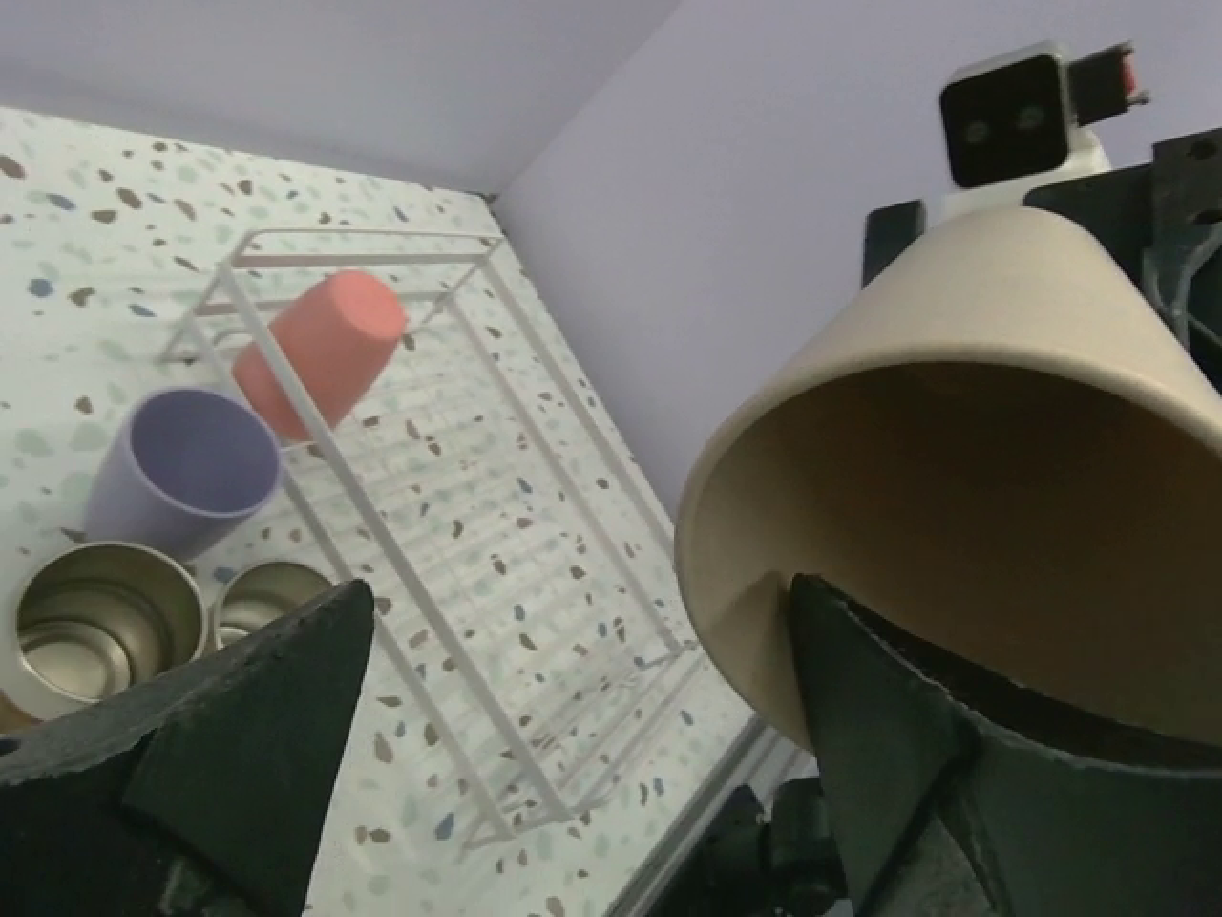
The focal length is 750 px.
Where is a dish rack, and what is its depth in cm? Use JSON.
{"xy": [541, 715], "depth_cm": 59.3}
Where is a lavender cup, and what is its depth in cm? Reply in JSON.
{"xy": [188, 469], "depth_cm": 42.6}
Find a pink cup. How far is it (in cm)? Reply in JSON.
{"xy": [340, 333], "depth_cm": 43.7}
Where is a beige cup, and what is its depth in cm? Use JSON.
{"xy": [986, 449], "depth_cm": 19.5}
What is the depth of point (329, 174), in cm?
73.6
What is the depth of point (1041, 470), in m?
0.181
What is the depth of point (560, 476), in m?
0.679
